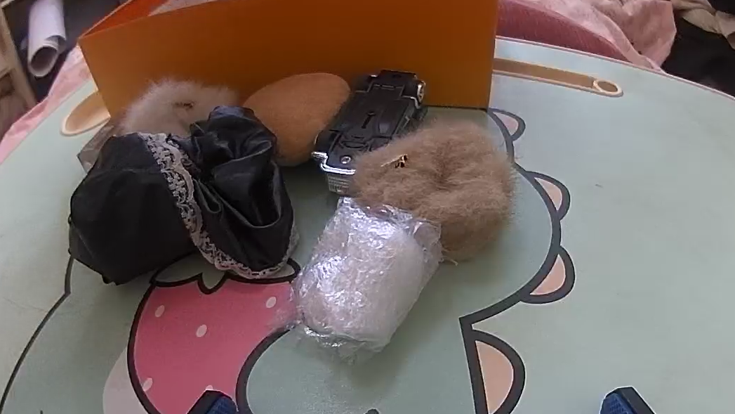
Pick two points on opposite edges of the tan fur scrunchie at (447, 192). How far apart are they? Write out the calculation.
True size ≈ 4.6 cm
Edges: (387, 144), (506, 220)
Size in the image = √((506 - 387)² + (220 - 144)²) = 141 px
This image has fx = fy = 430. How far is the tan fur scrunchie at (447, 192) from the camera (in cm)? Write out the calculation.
Depth = focal length × true size / size in the image = 430 × 4.6 / 141 = 14.0 cm
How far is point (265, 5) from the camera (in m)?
0.162
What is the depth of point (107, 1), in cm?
116.1
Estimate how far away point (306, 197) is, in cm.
17.1
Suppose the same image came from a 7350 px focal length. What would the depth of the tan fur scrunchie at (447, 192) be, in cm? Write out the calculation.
Depth = focal length × true size / size in the image = 7350 × 4.6 / 141 = 239.8 cm
